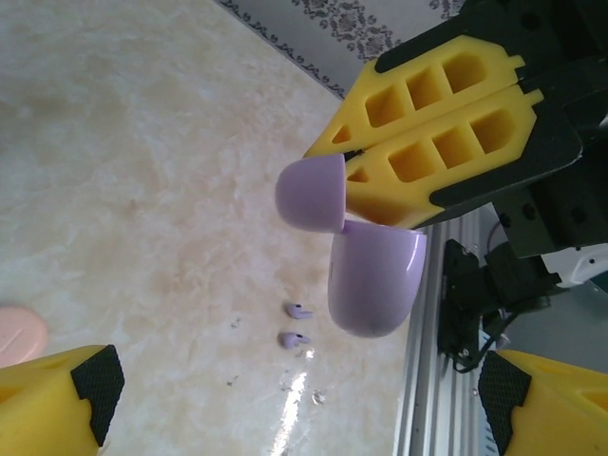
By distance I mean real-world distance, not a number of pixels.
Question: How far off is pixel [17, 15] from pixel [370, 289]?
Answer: Approximately 495 mm.

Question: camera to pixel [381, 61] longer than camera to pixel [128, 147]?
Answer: no

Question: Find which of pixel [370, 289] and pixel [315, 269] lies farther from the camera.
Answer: Pixel [315, 269] is the farther one.

